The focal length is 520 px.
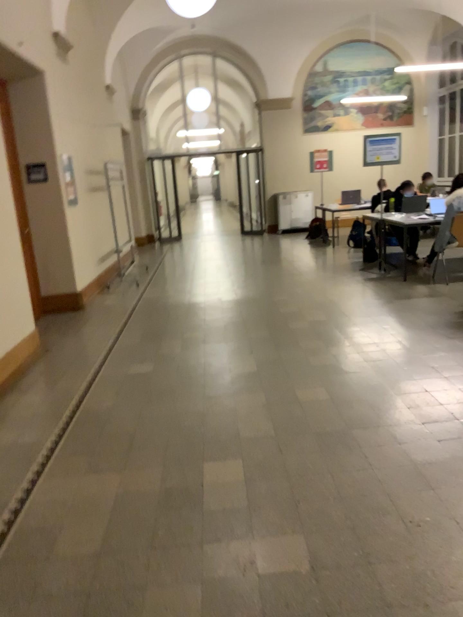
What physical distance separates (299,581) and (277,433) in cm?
110

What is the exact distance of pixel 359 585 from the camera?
175cm

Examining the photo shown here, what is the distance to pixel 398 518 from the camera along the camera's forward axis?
2072 mm

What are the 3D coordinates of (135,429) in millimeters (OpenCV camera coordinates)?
(-574, 766, 3107)

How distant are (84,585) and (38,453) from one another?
120 cm

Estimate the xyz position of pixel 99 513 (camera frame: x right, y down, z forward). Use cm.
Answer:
(-59, 95, 231)

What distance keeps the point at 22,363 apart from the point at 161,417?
5.63ft

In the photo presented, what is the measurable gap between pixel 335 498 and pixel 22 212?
3.59 metres

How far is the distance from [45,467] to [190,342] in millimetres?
2074

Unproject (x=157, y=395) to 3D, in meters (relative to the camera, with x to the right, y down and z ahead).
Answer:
(-0.51, 0.65, 3.59)

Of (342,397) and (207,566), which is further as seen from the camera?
(342,397)

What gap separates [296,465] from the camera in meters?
2.53

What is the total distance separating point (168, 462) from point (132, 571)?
777mm

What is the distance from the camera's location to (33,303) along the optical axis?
4.55m

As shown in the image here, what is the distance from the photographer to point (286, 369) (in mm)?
3836

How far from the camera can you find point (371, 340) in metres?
4.26

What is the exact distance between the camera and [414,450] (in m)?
2.55

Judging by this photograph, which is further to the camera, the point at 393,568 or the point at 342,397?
the point at 342,397

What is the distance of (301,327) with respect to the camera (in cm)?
478

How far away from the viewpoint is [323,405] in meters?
3.17
